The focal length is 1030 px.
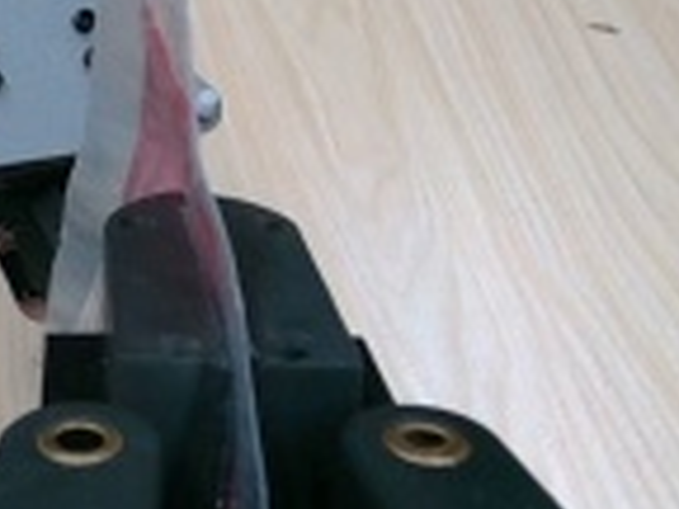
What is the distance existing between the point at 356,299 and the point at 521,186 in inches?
3.82

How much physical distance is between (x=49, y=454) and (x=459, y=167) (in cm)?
40.5

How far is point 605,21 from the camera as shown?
0.533 meters

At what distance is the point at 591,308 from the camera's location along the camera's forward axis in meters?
0.436

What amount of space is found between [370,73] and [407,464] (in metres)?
0.424

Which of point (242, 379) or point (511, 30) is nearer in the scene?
point (242, 379)

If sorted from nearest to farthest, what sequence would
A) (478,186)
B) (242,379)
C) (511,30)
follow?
(242,379) → (478,186) → (511,30)

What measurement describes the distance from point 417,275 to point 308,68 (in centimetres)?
11.6

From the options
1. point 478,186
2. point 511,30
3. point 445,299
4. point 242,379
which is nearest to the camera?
point 242,379

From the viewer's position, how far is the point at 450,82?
492 mm

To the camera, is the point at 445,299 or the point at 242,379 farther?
the point at 445,299

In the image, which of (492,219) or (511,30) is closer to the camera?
(492,219)

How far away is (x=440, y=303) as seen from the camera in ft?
1.389

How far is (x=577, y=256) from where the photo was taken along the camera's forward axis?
44.9 cm

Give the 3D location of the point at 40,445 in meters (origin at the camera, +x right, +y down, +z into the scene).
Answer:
(-0.021, 0.013, 0.069)

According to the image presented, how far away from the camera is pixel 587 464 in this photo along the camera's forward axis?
0.398 m

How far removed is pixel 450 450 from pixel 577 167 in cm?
41.5

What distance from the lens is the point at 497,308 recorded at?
42.7 centimetres

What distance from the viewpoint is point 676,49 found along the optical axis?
0.530 meters

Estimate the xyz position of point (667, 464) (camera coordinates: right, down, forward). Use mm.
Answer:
(113, 75, 405)

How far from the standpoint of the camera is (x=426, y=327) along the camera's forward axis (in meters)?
0.416

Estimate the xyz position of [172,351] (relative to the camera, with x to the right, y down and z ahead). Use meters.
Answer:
(-0.013, 0.008, 0.081)
